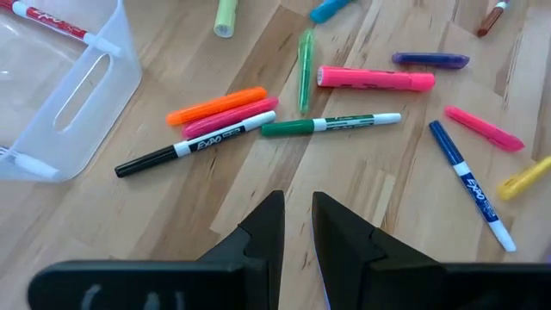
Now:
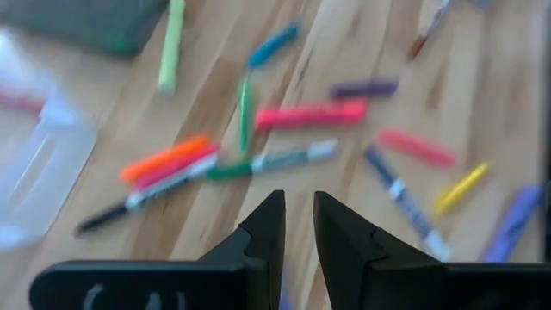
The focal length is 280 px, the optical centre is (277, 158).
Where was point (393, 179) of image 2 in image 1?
[456, 159]
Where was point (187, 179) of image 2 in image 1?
[241, 131]
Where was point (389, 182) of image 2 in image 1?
[453, 161]
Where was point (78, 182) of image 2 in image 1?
[120, 120]
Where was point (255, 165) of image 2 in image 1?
[316, 125]
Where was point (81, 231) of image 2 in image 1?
[118, 176]
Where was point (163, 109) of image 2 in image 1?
[217, 54]
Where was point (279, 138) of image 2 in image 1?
[340, 100]
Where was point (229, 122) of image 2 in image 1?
[288, 77]
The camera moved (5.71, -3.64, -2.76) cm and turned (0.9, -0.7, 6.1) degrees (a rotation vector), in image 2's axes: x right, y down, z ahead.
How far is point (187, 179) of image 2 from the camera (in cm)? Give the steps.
Match in image 1: (241, 131)
Lens distortion: small
With the camera's turn undone = (241, 131) rotated by (-0.9, 0.7, -6.1) degrees = (242, 139)
Shift in x = 242 - 187 = 55 px
Pixels from centre = 242 - 277 = -35 px
Depth = (focal length · move right - pixels from centre · move ahead) / shift = (280 · 5.71 - (-35) · (-2.76)) / 55 = (1598.8 - 96.6) / 55 = 1502.2 / 55 = 27.3 cm
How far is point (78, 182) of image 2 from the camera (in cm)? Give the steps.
Match in image 1: (120, 120)
Lens distortion: small
With the camera's turn undone = (120, 120) rotated by (-0.9, 0.7, -6.1) degrees = (122, 141)
Shift in x = 122 - 78 = 44 px
Pixels from centre = 122 - 277 = -155 px
Depth = (focal length · move right - pixels from centre · move ahead) / shift = (280 · 5.71 - (-155) · (-2.76)) / 44 = (1598.8 - 427.8) / 44 = 1171 / 44 = 26.6 cm
